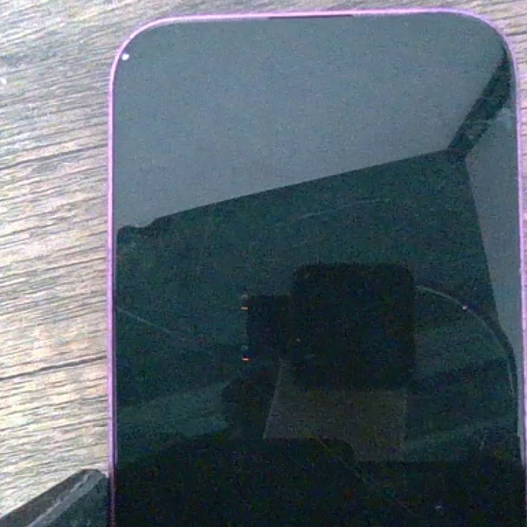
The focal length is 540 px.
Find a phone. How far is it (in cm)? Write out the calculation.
Location: (319, 448)
Endpoints: (111, 329), (522, 324)
Size in pixels = sqrt((522 - 111)^2 + (329 - 324)^2) = 411 px
Actual size: about 7.1 cm
Depth = focal length * actual size / size in pixels = 540 * 7.1 / 411 = 9.3 cm
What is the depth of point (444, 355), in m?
0.090
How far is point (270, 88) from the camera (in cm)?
9.3
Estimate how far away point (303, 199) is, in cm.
9.2
